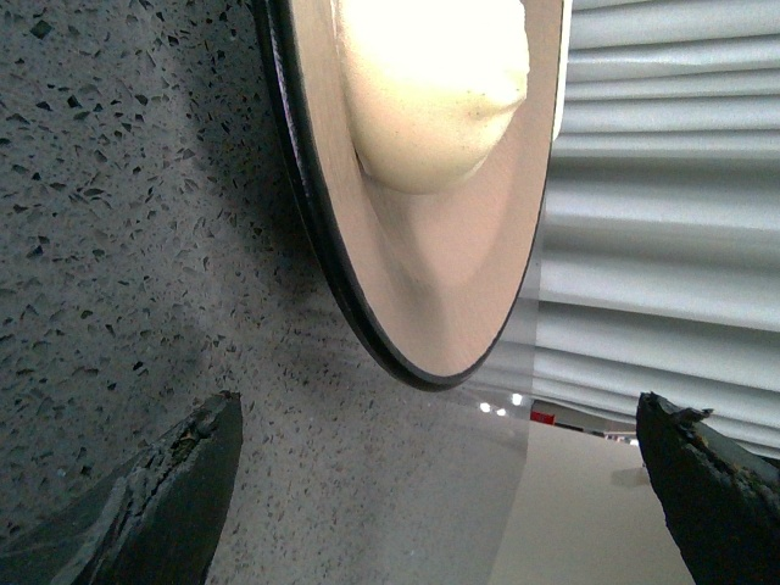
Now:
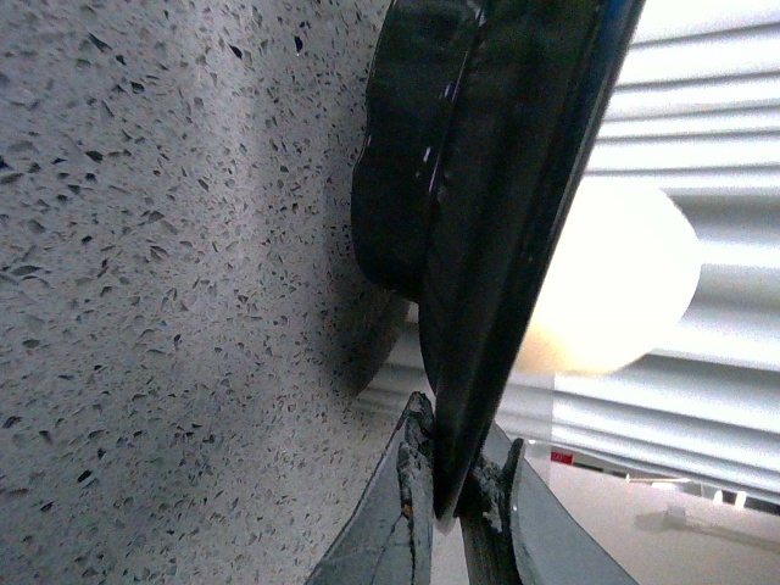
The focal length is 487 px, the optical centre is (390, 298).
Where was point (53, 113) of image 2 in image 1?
[110, 63]
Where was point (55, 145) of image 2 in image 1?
[113, 90]
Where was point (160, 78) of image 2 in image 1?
[189, 35]
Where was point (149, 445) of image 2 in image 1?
[184, 344]
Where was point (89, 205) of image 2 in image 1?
[138, 141]
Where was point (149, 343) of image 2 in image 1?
[184, 259]
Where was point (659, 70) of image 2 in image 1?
[642, 32]
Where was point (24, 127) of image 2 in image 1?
[91, 74]
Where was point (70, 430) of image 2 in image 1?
[127, 323]
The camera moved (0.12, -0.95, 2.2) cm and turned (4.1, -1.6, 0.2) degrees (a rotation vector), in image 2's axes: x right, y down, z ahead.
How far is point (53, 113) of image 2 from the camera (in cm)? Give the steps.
Same point in image 1: (110, 63)
Lens distortion: small
Without the rotation = (110, 63) rotated by (-4.1, 1.6, -0.2) degrees = (135, 109)
Disparity in x = 135 − 53 = 82 px
Pixels from centre = 135 − 390 = -255 px
Depth = (focal length × move right − pixels from centre × move ahead) ÷ disparity = (487 × 0.12 − (-255) × 2.2) ÷ 82 = (58.44 − (-561)) ÷ 82 = 619.44 ÷ 82 = 7.6 cm
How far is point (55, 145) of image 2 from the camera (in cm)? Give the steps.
Same point in image 1: (113, 90)
Lens distortion: small
Without the rotation = (113, 90) rotated by (-4.1, 1.6, -0.2) degrees = (137, 134)
Disparity in x = 137 − 55 = 82 px
Pixels from centre = 137 − 390 = -253 px
Depth = (focal length × move right − pixels from centre × move ahead) ÷ disparity = (487 × 0.12 − (-253) × 2.2) ÷ 82 = (58.44 − (-556.6)) ÷ 82 = 615.04 ÷ 82 = 7.5 cm
